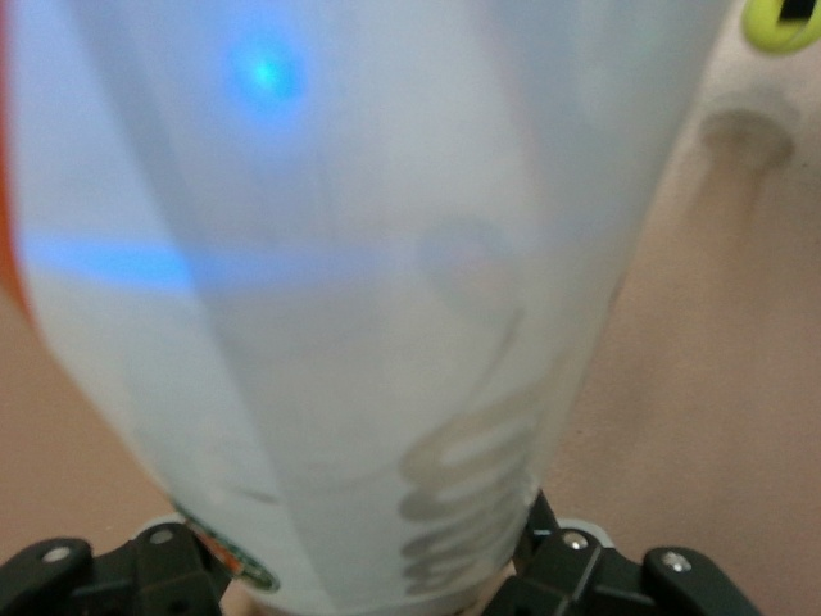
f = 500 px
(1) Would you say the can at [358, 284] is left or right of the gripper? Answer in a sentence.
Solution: I'm going with left.
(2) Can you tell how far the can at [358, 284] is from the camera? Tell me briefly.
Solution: 184mm, roughly.
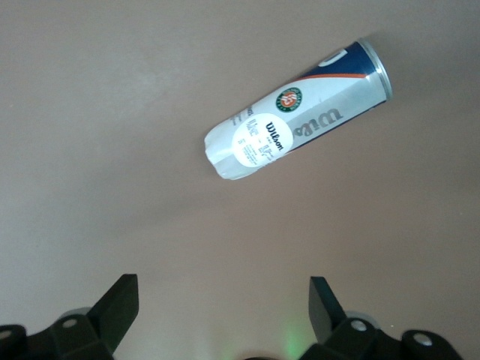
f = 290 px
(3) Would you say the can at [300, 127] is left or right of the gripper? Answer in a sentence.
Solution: I'm going with right.
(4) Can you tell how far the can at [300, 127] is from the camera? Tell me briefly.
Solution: 321mm, roughly.
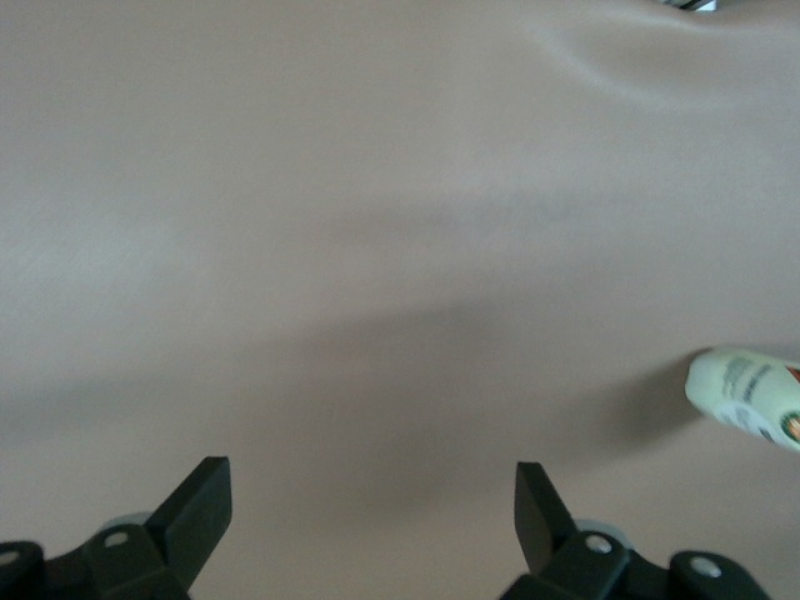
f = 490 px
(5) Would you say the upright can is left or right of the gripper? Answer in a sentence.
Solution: I'm going with right.
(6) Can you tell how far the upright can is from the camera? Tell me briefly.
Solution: 425mm, roughly.
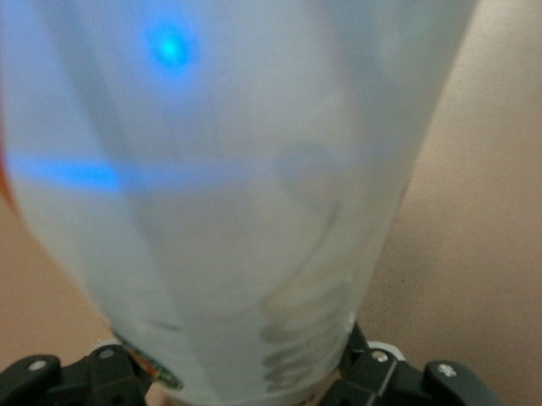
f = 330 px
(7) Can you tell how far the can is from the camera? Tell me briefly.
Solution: 186mm, roughly.
